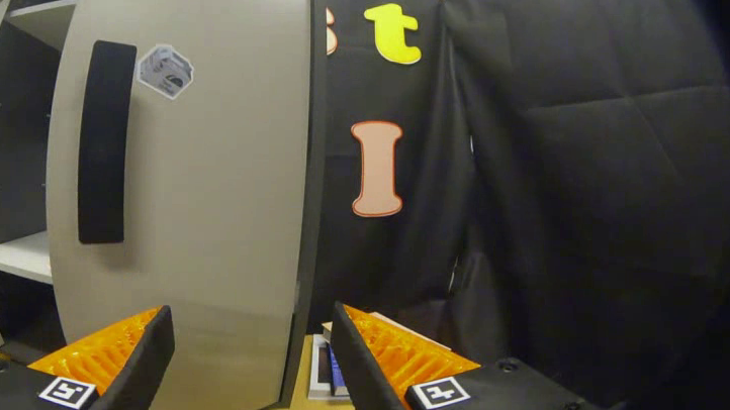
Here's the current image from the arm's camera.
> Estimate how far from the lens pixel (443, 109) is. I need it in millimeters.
Estimated at 1019 mm.
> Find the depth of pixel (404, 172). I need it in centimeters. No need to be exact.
Estimated at 101 cm.
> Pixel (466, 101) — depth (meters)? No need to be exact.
0.98 m, roughly.
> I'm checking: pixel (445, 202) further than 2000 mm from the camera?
no
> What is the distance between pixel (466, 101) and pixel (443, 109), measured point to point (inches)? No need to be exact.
Roughly 3 in in a straight line.
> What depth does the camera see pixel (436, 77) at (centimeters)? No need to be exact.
The depth is 102 cm.
